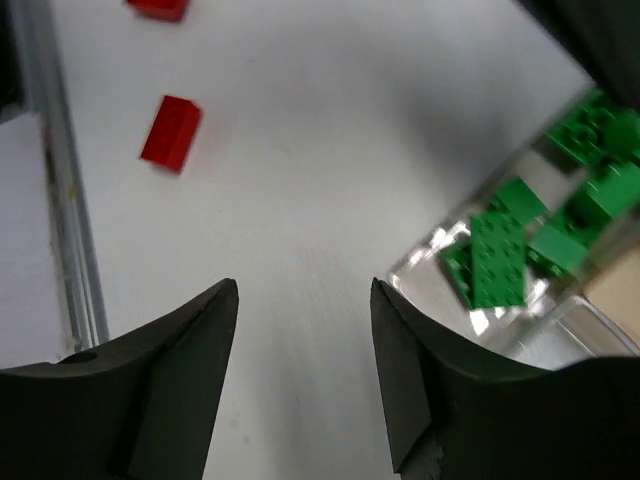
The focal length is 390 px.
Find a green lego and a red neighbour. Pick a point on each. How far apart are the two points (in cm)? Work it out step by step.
Green lego: at (496, 232), depth ≈ 25.2 cm
Red neighbour: at (174, 127), depth ≈ 34.5 cm
Offset in the image plane ≈ 26.1 cm
Depth offset = 34.5 − 25.2 = 9.3 cm
Distance = √(offset in the image plane² + depth offset²) = √(26.1² + 9.3²) = 27.7 cm
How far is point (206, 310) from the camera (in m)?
0.11
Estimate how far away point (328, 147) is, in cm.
33.2
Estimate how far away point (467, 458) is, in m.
0.06
